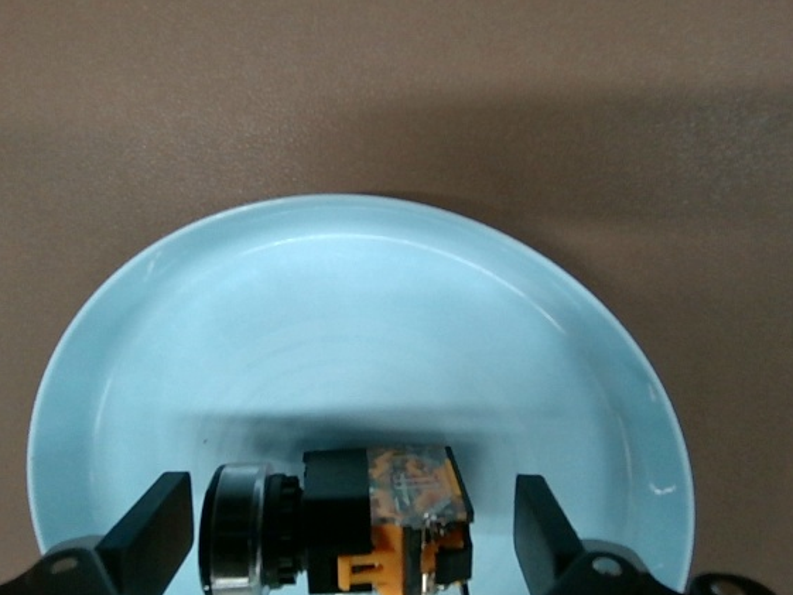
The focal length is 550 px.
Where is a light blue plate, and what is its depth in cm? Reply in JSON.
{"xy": [293, 325], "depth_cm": 15.1}
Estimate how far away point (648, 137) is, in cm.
13.7
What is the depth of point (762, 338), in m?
0.146
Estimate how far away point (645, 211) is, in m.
0.141
